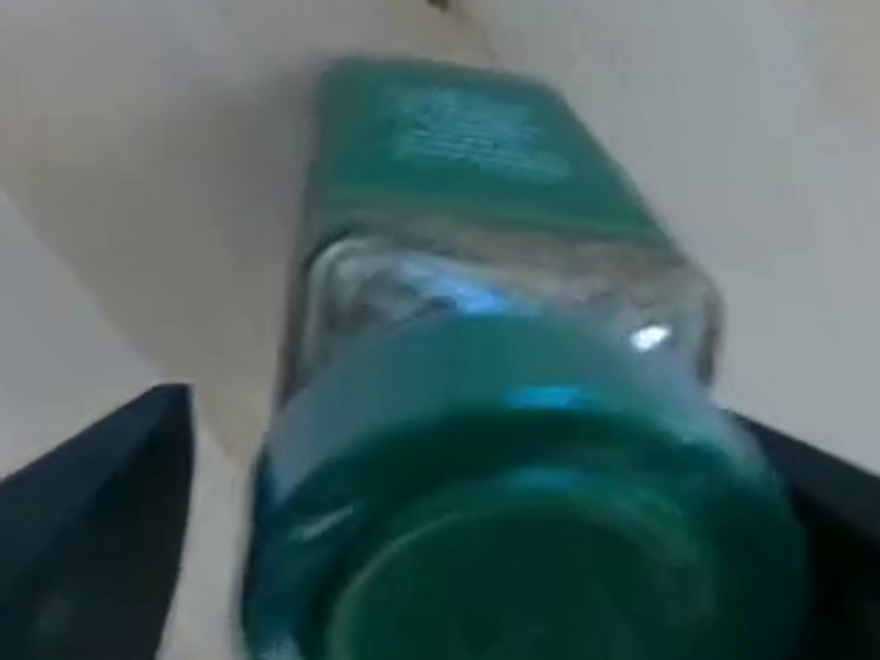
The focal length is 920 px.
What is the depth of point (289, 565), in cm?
7.0
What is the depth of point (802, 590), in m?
0.073
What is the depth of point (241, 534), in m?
0.205
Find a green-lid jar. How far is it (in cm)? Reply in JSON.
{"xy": [503, 517], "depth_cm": 6.6}
